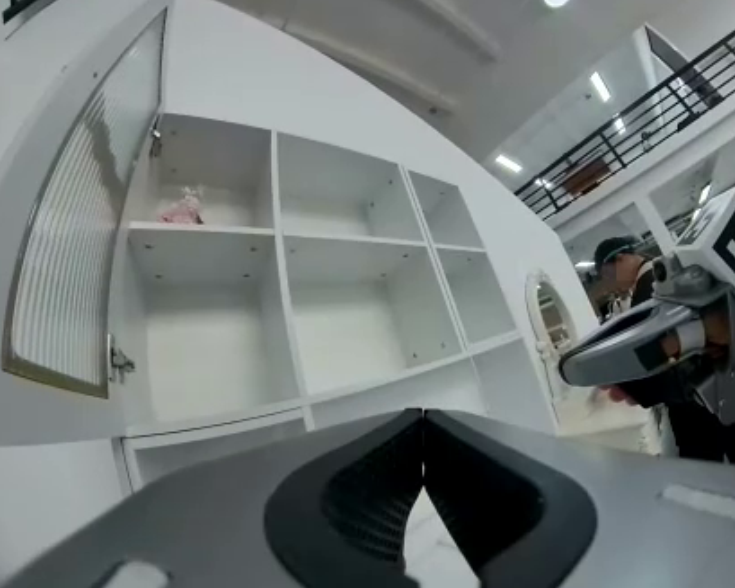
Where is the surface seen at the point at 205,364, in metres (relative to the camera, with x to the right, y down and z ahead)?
(-0.361, 0.154, 0.569)

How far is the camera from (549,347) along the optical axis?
3.961ft

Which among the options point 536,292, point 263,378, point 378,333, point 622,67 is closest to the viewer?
point 263,378

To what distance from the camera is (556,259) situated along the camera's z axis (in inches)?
74.42

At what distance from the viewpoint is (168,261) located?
501 mm

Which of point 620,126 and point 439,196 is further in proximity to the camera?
point 620,126

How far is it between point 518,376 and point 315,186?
2.984 feet

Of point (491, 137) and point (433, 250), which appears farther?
point (491, 137)

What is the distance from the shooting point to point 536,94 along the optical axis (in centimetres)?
339.3

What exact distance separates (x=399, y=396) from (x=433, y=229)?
0.651m

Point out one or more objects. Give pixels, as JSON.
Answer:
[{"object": "door", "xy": [83, 223]}]

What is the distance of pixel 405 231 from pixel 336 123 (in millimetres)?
729

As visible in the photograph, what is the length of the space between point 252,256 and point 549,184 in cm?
486.6

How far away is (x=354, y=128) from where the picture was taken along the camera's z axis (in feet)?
3.882

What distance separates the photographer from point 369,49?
3348 mm

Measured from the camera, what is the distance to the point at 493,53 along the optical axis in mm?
3342

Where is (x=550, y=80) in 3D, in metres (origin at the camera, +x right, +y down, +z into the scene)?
(2.900, -3.617, 3.105)

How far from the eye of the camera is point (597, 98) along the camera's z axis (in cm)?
336.6
